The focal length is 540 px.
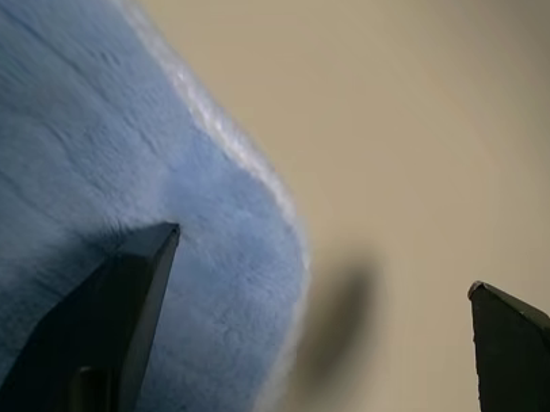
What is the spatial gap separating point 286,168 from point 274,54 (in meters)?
0.030

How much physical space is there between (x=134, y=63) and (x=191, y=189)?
0.099 ft

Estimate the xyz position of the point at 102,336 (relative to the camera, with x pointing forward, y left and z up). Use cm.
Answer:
(8.0, 2.6, -2.0)

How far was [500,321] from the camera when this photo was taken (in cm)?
11.3

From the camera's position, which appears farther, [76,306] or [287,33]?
[287,33]

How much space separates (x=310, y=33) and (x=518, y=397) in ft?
0.341

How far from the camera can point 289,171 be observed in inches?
5.59

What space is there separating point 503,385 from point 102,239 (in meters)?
0.091

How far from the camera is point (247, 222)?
13.4cm

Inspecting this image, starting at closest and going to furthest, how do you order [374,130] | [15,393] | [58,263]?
[15,393] → [58,263] → [374,130]

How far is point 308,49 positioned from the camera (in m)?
0.147

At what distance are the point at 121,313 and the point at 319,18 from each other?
0.332 feet

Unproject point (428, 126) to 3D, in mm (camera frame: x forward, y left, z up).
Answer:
(170, -49, 25)

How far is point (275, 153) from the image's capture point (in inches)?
5.51

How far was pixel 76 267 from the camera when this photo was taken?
4.51 inches

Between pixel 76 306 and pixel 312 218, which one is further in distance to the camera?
pixel 312 218

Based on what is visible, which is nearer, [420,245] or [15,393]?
[15,393]

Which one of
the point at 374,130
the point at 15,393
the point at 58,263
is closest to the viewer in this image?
the point at 15,393

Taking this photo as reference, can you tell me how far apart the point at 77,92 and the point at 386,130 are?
8.7 cm

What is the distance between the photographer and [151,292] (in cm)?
9.7

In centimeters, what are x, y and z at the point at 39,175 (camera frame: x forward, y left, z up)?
(11.2, 4.8, 0.6)

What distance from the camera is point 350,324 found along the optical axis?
15.0 centimetres

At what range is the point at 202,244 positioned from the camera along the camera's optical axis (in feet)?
0.424
